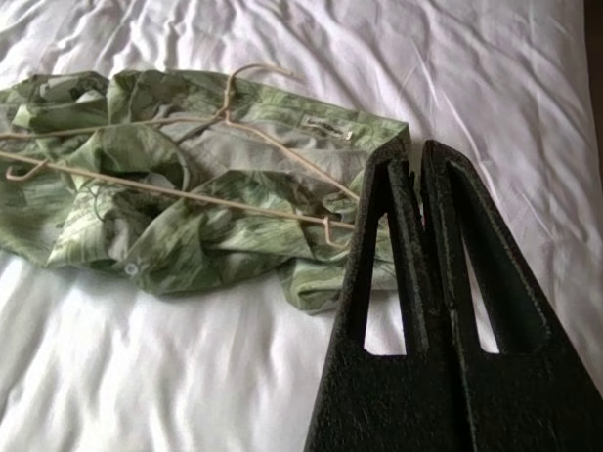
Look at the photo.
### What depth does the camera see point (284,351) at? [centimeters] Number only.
55.0

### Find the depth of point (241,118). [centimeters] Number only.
67.5

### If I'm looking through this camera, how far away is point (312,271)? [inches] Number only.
22.2

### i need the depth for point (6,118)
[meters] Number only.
0.642

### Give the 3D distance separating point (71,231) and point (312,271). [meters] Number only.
0.210

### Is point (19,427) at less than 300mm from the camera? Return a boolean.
false

